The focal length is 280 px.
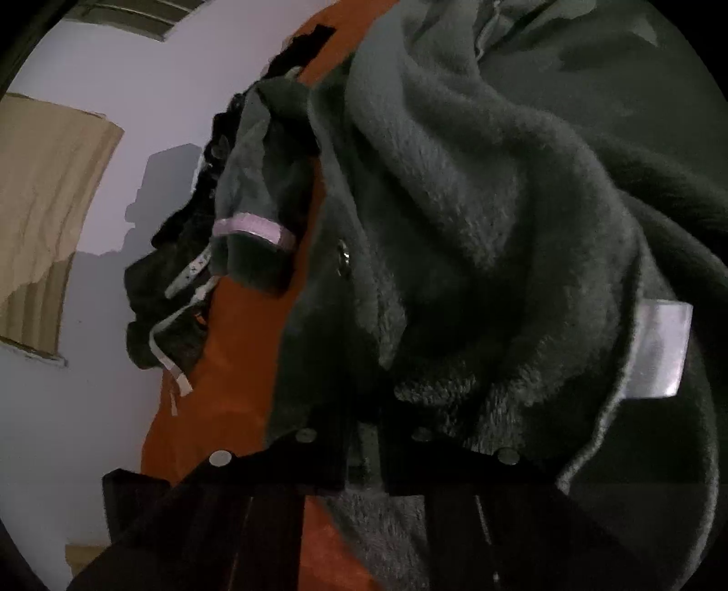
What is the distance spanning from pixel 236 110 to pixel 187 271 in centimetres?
44.8

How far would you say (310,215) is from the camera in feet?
0.805

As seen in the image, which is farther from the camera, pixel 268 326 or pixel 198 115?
pixel 198 115

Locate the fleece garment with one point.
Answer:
(478, 205)

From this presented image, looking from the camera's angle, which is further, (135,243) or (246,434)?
(135,243)

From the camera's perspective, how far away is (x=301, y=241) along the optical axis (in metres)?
0.242

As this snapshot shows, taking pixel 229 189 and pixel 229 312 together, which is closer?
pixel 229 189

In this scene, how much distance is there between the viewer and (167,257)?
415mm

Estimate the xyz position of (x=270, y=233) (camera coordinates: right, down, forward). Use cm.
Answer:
(-7.4, -5.8, 21.3)

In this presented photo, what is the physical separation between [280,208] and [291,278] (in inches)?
2.43

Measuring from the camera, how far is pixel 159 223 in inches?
22.63

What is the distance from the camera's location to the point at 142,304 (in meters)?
0.390

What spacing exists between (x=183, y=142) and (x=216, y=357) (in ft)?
2.158

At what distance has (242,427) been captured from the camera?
0.244 metres

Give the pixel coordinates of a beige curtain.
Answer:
(46, 205)

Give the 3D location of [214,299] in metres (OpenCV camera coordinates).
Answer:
(-0.208, -0.008, 0.354)

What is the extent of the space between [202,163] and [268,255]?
0.640 meters

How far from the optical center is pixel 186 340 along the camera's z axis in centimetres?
33.6

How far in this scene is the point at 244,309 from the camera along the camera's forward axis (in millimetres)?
290

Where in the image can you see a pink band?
[255,232]
